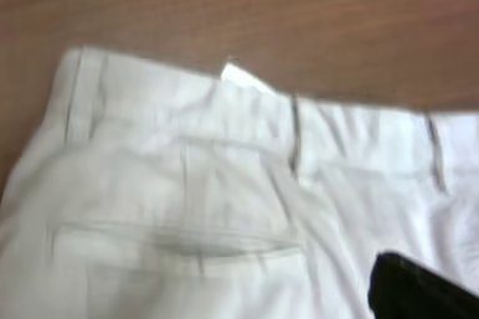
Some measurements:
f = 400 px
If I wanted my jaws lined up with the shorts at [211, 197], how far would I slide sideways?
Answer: That's 0.7 inches right.
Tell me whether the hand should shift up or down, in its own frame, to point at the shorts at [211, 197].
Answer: The gripper should go down.
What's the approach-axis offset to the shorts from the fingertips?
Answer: That'd be 5.1 inches.
